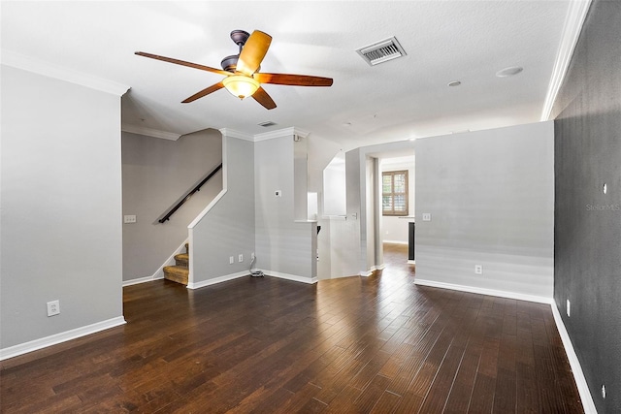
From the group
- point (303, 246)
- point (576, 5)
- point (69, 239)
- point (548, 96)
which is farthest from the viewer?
point (303, 246)

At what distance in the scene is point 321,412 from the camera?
70.3 inches

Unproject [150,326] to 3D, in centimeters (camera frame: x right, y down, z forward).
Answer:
(-175, 131, 314)

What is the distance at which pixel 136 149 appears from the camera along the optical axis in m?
4.98

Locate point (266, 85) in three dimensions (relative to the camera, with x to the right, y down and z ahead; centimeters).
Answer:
(-50, -137, 323)

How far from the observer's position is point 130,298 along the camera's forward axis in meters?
4.12

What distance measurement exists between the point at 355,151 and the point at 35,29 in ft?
16.2

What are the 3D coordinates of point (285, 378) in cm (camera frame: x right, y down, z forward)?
(-19, 129, 215)

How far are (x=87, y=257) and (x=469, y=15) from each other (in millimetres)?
4027

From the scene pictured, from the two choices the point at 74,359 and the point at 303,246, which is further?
the point at 303,246

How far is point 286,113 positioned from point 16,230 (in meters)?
3.22

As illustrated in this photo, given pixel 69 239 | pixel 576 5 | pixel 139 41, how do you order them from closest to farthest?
pixel 576 5 → pixel 139 41 → pixel 69 239

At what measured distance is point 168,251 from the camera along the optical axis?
5414 mm

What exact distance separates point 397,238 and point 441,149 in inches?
229

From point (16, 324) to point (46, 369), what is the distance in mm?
586

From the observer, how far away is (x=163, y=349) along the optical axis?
2.61 m

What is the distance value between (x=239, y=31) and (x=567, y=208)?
3.33 m

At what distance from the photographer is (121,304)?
10.5 feet

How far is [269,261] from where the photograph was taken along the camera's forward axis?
17.8ft

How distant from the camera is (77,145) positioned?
2.90 m

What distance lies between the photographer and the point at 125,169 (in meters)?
4.85

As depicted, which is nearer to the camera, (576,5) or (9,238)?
(576,5)

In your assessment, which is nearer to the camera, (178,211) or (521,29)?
(521,29)
